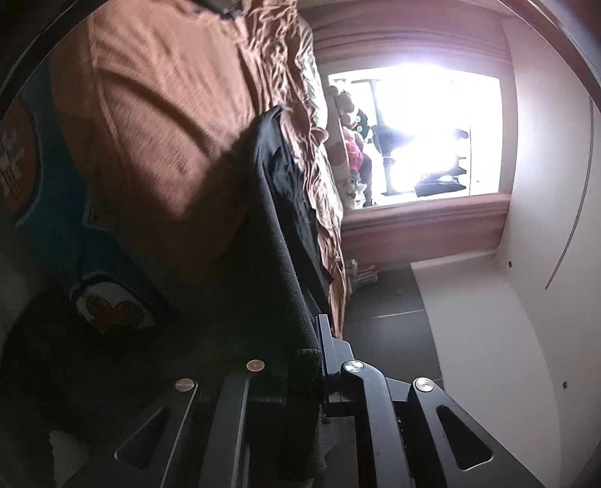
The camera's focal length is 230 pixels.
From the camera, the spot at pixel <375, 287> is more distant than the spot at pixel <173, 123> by 2.2m.
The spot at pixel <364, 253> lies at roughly 2.2m from the camera.
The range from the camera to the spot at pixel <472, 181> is 2.0m.
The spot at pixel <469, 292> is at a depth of 1.9m.
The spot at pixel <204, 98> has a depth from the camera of 0.2m.
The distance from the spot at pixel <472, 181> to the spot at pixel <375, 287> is 1.7m.
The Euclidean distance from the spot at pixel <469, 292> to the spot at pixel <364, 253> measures 1.2m.
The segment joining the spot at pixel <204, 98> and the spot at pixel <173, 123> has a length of 0.1m.
